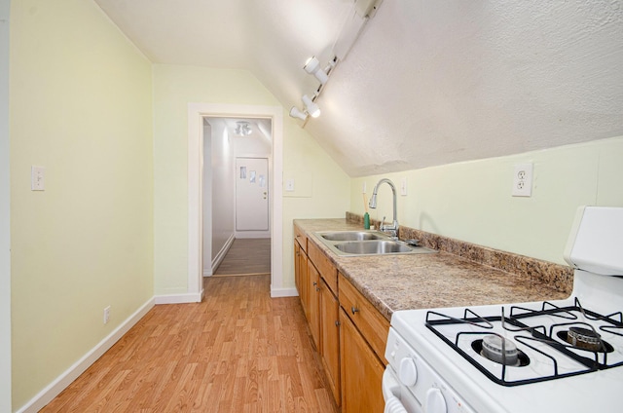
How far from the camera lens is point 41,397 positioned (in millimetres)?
1434

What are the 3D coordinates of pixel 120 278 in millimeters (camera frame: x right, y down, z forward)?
(-1476, 552, 2189)

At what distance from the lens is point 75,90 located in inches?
65.6

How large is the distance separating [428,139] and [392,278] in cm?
75

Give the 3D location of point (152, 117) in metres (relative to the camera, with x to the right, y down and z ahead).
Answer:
(-1.51, -0.85, 2.70)

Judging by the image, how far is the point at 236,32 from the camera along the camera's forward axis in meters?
2.18

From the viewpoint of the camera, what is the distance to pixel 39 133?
1.41 meters

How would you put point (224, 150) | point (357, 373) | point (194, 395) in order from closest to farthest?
1. point (357, 373)
2. point (194, 395)
3. point (224, 150)

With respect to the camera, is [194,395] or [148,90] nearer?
[194,395]

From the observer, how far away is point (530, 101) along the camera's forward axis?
2.80 ft

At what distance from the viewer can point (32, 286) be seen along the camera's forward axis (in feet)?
4.53

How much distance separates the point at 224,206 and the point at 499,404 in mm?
5159

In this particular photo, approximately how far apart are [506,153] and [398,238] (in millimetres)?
889

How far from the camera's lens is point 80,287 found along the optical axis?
1729mm

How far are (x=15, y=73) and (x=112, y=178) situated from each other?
892mm

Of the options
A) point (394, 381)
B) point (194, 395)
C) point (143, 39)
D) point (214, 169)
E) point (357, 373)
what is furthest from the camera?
point (214, 169)

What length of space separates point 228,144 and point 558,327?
571 centimetres

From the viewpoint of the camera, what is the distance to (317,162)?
9.86 feet

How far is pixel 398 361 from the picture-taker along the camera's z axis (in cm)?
65

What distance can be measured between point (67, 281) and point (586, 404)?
85.2 inches

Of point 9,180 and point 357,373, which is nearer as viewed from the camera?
point 357,373

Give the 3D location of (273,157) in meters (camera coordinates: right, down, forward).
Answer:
(-0.40, -0.51, 2.94)
